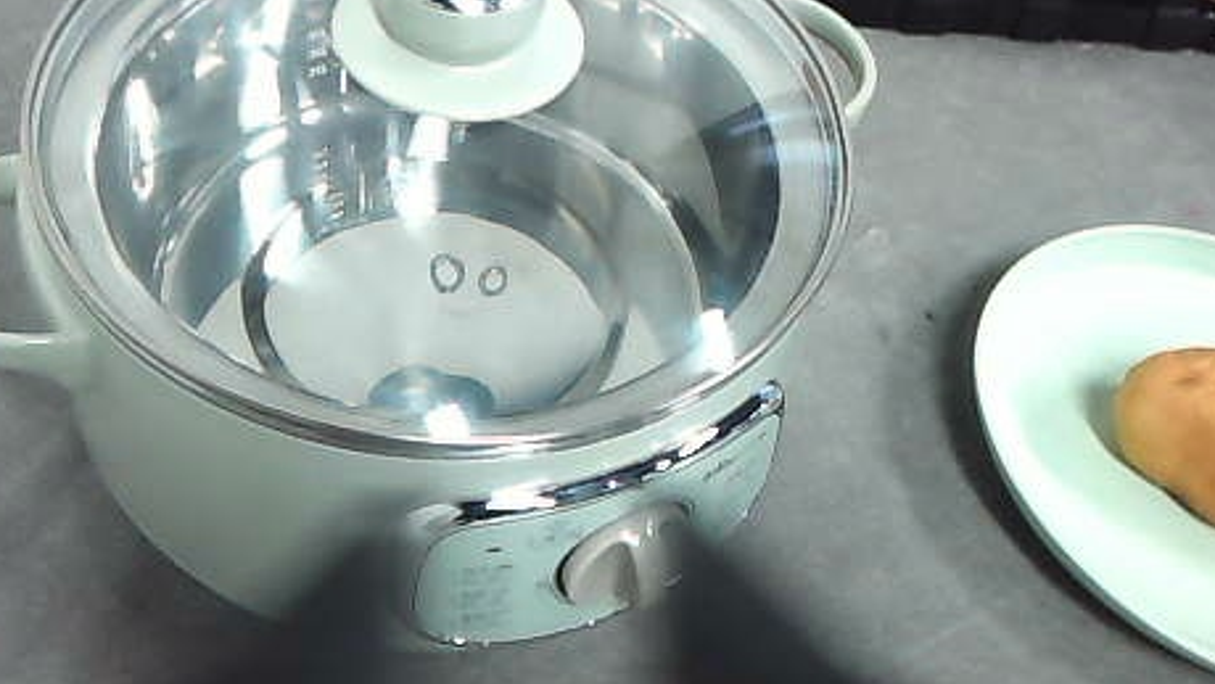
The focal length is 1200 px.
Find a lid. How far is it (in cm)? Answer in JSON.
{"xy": [532, 104], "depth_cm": 32.2}
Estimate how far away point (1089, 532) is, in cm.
44.8
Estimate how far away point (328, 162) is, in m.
0.442
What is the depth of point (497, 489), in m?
0.291
